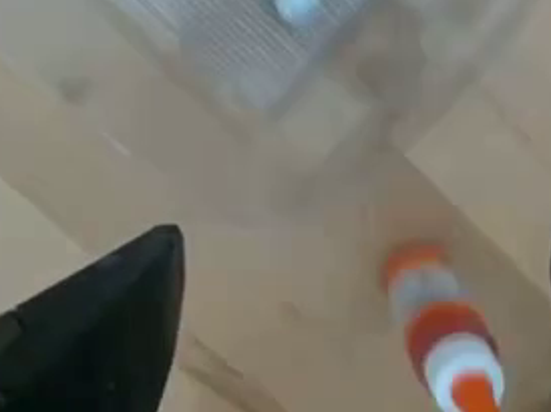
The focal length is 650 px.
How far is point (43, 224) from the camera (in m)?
0.306
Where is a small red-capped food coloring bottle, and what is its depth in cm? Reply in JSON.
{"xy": [451, 346], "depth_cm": 24.3}
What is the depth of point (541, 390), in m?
0.350
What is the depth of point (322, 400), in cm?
34.1
